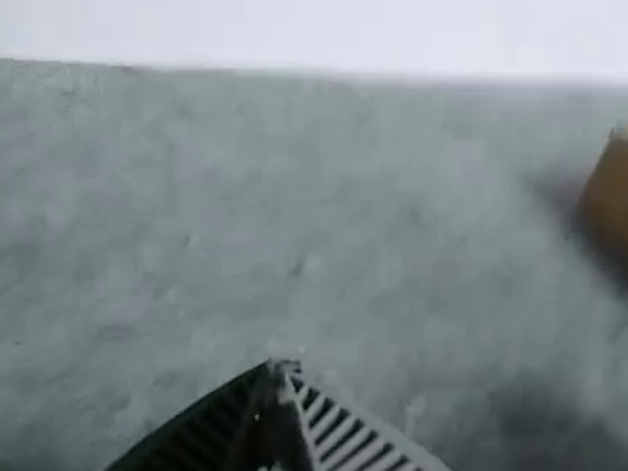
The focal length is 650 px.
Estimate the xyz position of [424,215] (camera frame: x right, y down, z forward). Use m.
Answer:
(0.058, -0.010, 0.341)

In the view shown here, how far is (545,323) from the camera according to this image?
285mm

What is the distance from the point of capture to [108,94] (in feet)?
1.32

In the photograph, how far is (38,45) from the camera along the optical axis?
421mm

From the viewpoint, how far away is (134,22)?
0.42 m

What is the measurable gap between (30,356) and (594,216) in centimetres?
28.4

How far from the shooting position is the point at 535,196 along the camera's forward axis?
0.37 meters

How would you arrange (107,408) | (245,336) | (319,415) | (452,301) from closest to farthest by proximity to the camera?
1. (319,415)
2. (107,408)
3. (245,336)
4. (452,301)

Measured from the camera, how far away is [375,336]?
0.27 meters

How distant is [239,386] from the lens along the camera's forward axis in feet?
0.40

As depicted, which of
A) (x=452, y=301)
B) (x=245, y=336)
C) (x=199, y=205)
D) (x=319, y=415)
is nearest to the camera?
(x=319, y=415)

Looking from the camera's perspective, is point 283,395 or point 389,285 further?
point 389,285

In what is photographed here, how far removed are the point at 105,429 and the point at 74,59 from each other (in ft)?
0.95

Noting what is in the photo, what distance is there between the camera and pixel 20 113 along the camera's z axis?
0.37 metres

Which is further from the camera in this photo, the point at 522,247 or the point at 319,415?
the point at 522,247

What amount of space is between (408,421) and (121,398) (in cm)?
10.5

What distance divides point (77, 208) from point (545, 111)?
1.038 feet

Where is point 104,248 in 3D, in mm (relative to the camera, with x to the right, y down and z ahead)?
(-94, 6, 292)

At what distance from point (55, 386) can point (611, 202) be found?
27.8 cm

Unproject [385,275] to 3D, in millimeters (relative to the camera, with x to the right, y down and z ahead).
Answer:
(33, 19, 299)

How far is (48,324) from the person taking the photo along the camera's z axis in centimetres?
25.3

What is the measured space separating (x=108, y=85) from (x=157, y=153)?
0.08m
